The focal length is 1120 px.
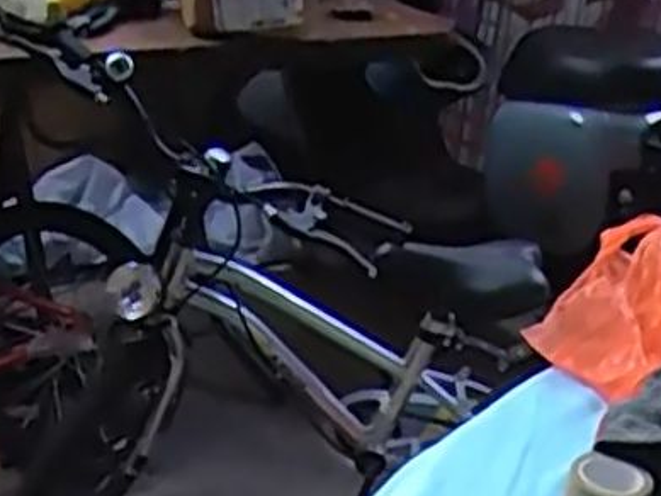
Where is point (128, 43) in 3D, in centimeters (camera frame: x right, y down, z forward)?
(-30.3, -30.7, 167.0)

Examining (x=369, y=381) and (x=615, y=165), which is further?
(x=615, y=165)

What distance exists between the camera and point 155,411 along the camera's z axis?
1687 millimetres

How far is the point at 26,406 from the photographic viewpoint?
2.02 metres

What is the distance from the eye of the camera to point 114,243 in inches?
99.86

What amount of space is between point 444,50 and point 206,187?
1.31 metres

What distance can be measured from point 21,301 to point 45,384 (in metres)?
0.22

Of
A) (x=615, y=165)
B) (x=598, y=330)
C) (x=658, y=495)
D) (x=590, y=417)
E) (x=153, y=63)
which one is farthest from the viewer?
(x=615, y=165)

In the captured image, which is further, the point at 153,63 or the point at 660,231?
the point at 153,63

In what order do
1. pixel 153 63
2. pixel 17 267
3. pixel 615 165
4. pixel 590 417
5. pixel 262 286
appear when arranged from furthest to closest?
pixel 17 267 → pixel 615 165 → pixel 153 63 → pixel 262 286 → pixel 590 417

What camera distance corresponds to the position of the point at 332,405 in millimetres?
1707

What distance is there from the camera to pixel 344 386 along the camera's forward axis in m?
1.70

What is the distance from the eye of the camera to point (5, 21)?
163.5 cm

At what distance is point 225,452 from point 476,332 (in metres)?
0.64

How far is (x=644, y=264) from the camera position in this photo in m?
0.70

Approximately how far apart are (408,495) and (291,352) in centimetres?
111.4

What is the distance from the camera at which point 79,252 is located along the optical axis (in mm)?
2684

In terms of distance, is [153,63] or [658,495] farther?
[153,63]

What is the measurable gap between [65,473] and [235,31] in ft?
2.36

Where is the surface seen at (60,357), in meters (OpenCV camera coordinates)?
(-0.492, 0.199, 2.005)

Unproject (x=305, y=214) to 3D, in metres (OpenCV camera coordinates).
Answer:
(-0.030, -0.039, 1.323)

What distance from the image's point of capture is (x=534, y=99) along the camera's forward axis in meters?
2.33

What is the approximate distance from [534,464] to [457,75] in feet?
7.23
